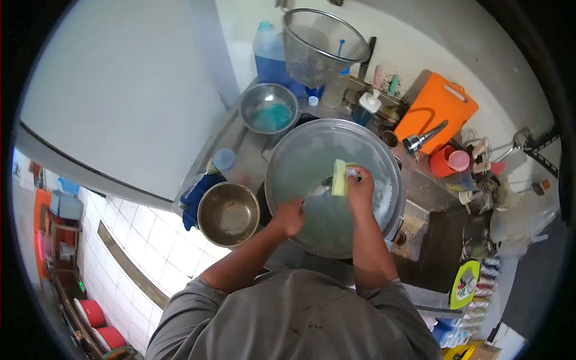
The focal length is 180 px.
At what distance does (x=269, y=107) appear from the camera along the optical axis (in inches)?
26.28

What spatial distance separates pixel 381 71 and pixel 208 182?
71.1 centimetres

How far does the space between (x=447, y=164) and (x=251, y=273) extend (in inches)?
30.62

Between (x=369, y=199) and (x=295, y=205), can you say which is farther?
(x=295, y=205)

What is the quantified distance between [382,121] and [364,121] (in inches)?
3.12

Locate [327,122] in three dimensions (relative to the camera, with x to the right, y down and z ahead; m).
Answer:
(0.123, -0.214, 0.645)

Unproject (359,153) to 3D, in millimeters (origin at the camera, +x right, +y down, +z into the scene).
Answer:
(248, -105, 664)

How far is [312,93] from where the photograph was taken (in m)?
0.690

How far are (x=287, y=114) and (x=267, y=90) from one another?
12.0 cm

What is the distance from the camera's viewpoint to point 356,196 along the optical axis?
0.446 metres

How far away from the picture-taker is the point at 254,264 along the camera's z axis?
358 mm

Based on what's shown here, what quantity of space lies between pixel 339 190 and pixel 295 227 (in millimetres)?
157

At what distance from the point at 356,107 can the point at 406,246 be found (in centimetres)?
80.8

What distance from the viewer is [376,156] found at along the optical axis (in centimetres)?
64.2

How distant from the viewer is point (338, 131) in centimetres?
66.3

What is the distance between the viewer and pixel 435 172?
628 mm

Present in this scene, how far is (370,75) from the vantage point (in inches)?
22.08

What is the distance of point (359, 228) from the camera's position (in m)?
0.422

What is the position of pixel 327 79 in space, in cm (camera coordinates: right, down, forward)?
(13.0, -38.6, 61.2)
